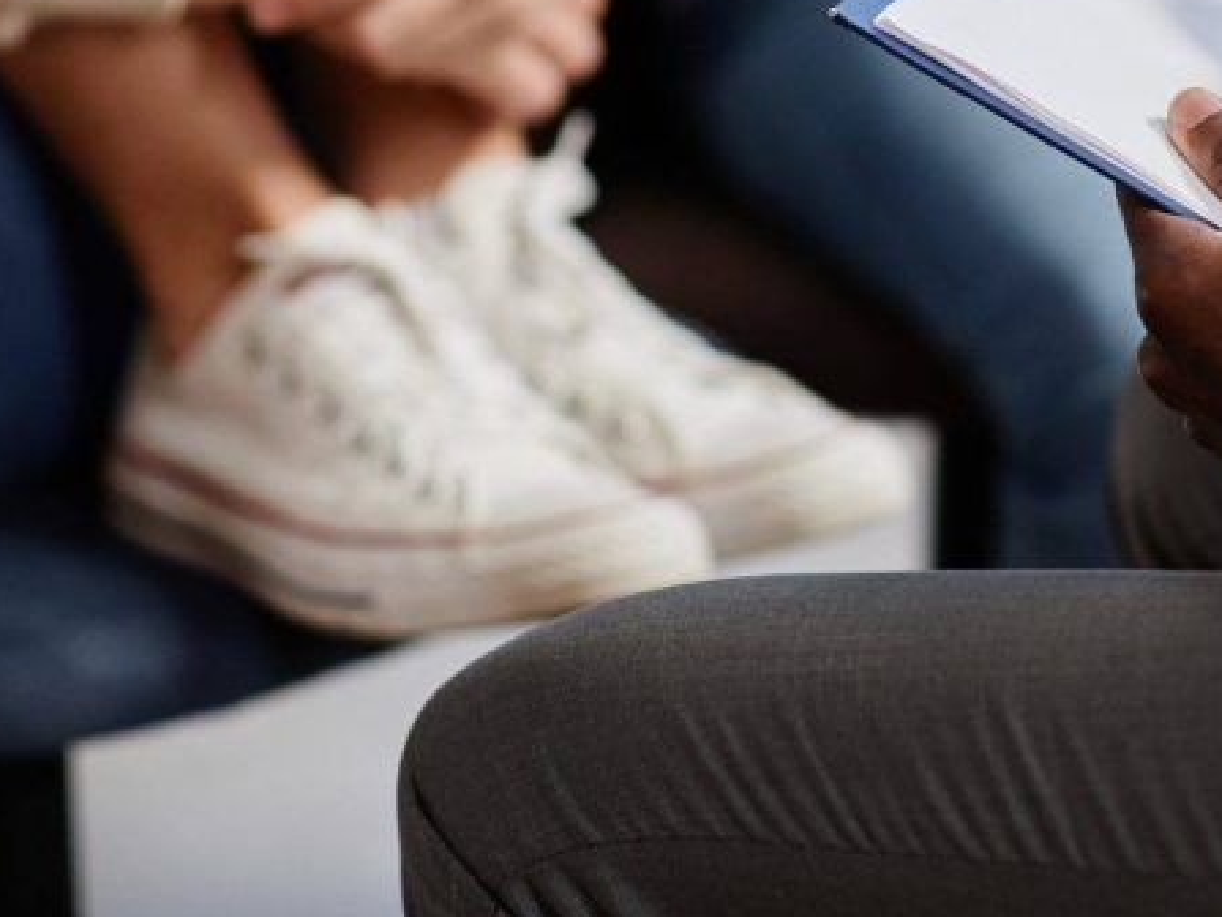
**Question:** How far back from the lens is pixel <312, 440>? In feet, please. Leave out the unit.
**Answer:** 5.9

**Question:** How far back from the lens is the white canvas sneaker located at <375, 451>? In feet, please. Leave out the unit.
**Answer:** 5.8

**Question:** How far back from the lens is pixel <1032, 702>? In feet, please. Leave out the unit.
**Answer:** 4.7

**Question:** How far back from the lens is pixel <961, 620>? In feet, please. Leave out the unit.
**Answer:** 4.8

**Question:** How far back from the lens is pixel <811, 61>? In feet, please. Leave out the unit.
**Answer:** 7.0

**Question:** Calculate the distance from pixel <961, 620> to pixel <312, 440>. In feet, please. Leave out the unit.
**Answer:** 1.3

